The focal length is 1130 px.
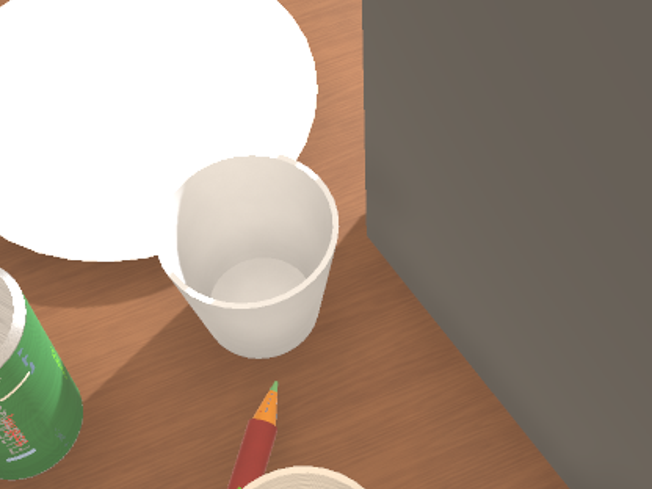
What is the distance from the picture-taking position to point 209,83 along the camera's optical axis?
27.68 inches

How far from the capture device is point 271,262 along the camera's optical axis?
63.6 cm

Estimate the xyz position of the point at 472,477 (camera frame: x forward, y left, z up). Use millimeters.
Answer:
(573, -74, -118)

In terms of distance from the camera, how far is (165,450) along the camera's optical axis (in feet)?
1.923

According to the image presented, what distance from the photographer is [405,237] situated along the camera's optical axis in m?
0.589

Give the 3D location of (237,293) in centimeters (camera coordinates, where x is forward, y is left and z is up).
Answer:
(62.7, 4.9, -2.7)

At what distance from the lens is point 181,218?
57.7 centimetres

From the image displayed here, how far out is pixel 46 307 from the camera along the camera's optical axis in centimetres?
63.2

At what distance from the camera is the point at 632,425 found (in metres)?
0.462

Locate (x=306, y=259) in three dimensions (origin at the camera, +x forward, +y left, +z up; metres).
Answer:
(0.618, 0.011, -0.008)

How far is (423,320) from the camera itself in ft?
2.028

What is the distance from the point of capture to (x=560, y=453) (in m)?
0.553
